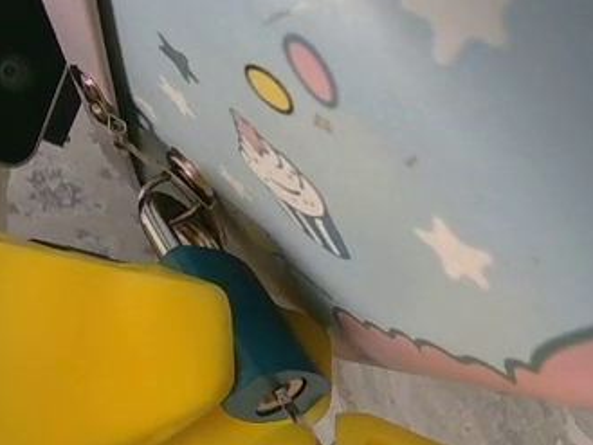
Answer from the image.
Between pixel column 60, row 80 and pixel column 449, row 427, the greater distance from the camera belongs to pixel column 449, row 427.
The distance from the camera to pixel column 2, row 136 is 15.9 centimetres.
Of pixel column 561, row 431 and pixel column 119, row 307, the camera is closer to pixel column 119, row 307.
